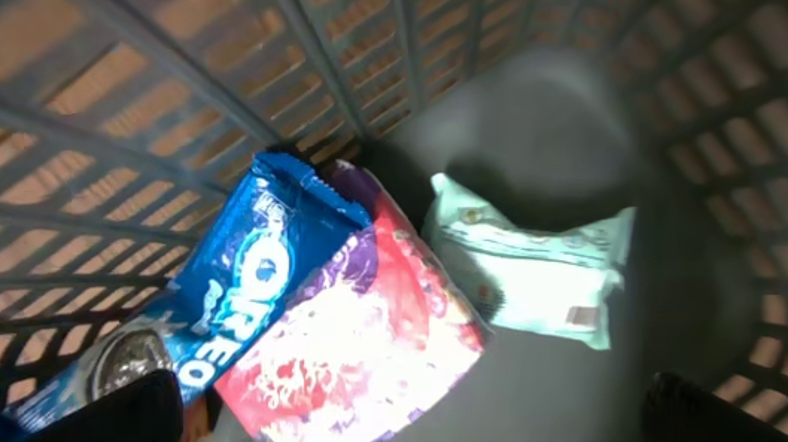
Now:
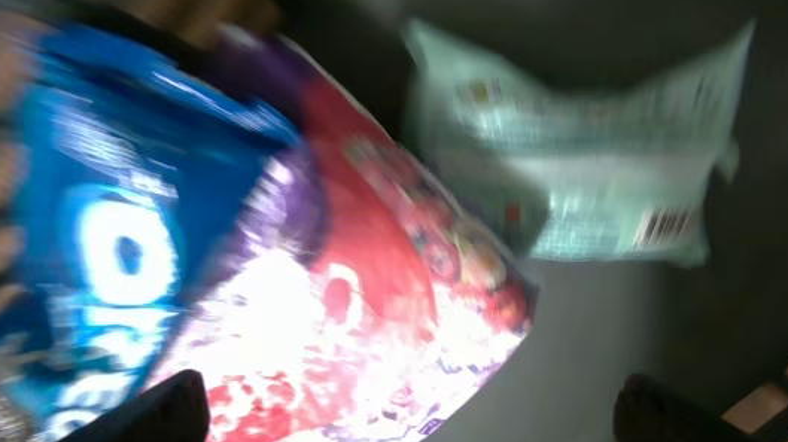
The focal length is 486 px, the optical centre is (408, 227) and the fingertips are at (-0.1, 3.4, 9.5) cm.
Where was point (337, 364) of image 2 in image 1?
[363, 362]
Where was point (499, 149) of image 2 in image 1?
[478, 250]
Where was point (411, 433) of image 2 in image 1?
[402, 417]
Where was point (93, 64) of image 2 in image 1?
[277, 168]
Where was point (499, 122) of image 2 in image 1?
[481, 235]
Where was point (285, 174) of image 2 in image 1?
[357, 242]
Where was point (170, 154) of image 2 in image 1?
[302, 219]
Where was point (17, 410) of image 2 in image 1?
[166, 355]
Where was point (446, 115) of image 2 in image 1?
[449, 225]
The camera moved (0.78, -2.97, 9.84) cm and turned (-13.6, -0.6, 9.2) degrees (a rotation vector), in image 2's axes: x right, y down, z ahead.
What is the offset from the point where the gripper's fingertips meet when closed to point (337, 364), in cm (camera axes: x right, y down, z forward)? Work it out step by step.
Same point in image 1: (363, 362)
Lens distortion: small
Corrected for the turn = (363, 362) rotated by (13.6, 0.6, -9.2) degrees = (382, 249)
Parallax in y = 249 − 364 = -115 px
Pixels from centre = 249 − 227 = 22 px
Depth = (focal length × move down − pixels from centre × move ahead) / parallax = (486 × (-2.97) − 22 × 9.84) / (-115) = (-1443.42 − 216.48) / (-115) = -1659.9 / (-115) = 14.4 cm
Right of the camera = (x − centre x) × depth / focal length = (337 − 408) × 14.4 / 486 = -2.1 cm
Down from the camera = (y − centre y) × depth / focal length = (364 − 227) × 14.4 / 486 = 4.1 cm
From the fingertips = (right, down, depth) − fingertips = (-2.1, 4.1, 14.4) − (-0.1, 3.4, 9.5) = (-2.0, 0.7, 4.9) cm
Between the fingers? no
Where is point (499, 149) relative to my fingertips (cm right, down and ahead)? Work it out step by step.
Same point in image 1: (478, 250)
Lens distortion: small
Corrected for the turn = (478, 250) rotated by (13.6, 0.6, -9.2) degrees = (478, 122)
Parallax in y = 122 − 149 = -27 px
Pixels from centre = 122 − 227 = -105 px
Depth = (focal length × move down − pixels from centre × move ahead) / parallax = (486 × (-2.97) − (-105) × 9.84) / (-27) = (-1443.42 − (-1033.2)) / (-27) = -410.22 / (-27) = 15.2 cm
Right of the camera = (x − centre x) × depth / focal length = (499 − 408) × 15.2 / 486 = 2.8 cm
Down from the camera = (y − centre y) × depth / focal length = (149 − 227) × 15.2 / 486 = -2.4 cm
From the fingertips = (right, down, depth) − fingertips = (2.8, -2.4, 15.2) − (-0.1, 3.4, 9.5) = (2.9, -5.8, 5.7) cm
Between the fingers? no
